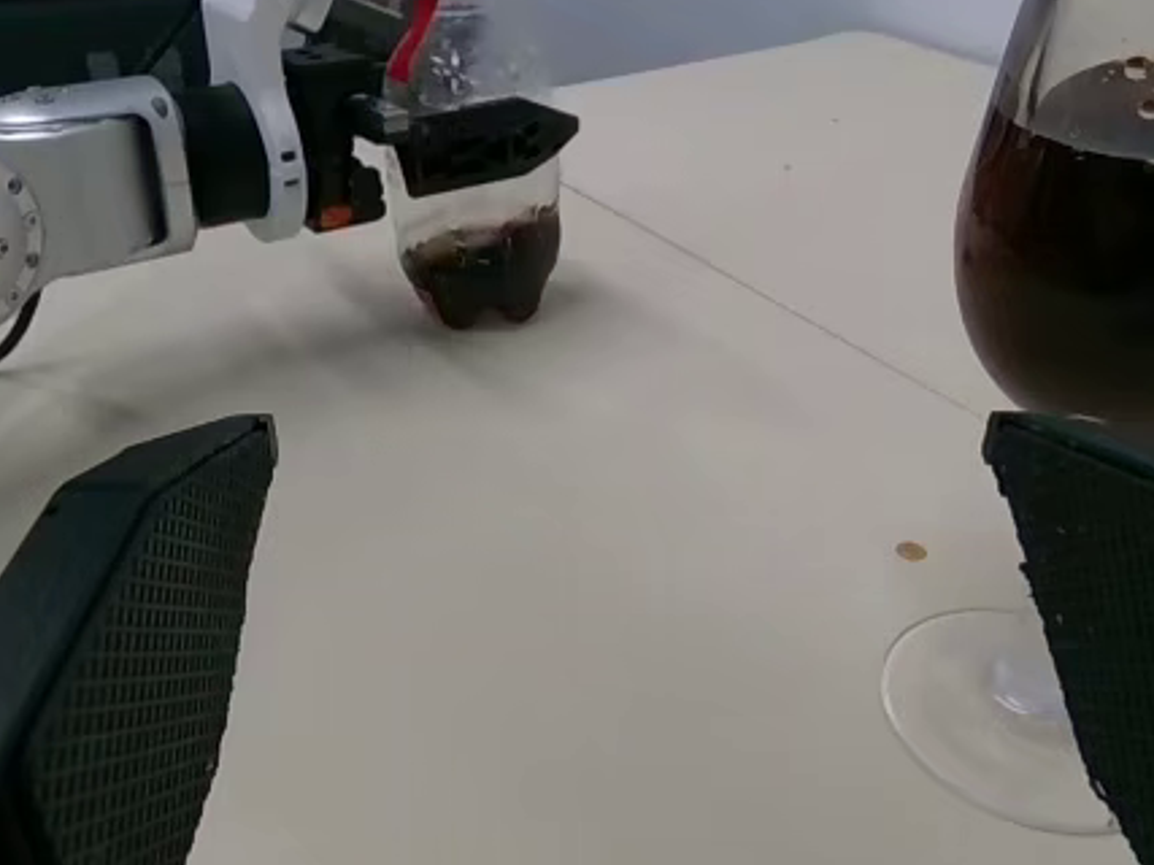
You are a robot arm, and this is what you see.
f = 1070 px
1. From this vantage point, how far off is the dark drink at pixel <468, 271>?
0.400 meters.
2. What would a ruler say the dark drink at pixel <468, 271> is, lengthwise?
0.053 meters.
